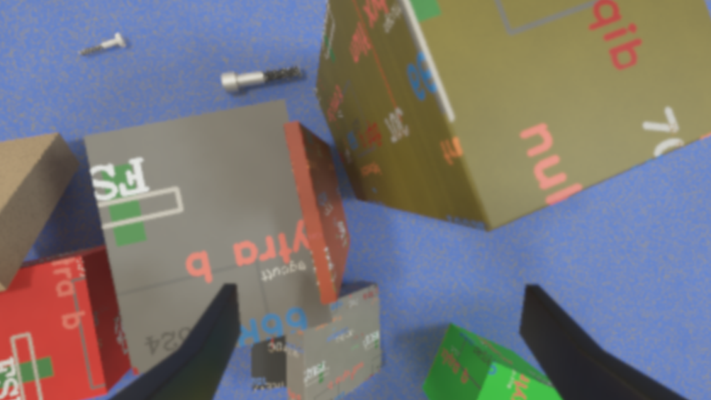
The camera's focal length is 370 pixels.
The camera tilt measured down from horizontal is 82°.
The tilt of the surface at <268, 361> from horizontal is 0°.
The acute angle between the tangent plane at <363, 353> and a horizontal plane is 44°.
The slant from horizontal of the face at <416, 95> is 90°.
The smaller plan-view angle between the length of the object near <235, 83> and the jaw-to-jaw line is 12°.
